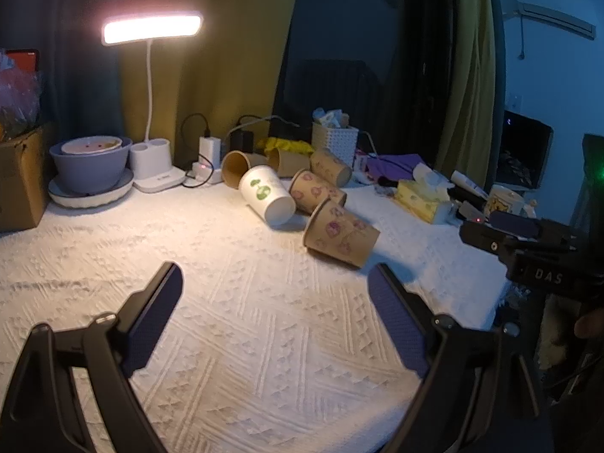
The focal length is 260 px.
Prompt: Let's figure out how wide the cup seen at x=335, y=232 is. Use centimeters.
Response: Roughly 5.8 centimeters.

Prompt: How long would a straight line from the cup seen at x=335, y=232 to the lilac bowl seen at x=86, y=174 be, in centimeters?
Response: Around 38.7 centimeters.

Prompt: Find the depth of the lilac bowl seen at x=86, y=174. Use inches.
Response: Roughly 13.5 inches from the viewpoint.

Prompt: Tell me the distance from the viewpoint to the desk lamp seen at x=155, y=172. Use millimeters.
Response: Approximately 484 millimeters.

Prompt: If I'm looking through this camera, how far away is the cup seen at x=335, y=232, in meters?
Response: Estimated at 0.302 meters.

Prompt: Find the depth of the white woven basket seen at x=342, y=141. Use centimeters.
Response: The depth is 64.2 centimeters.

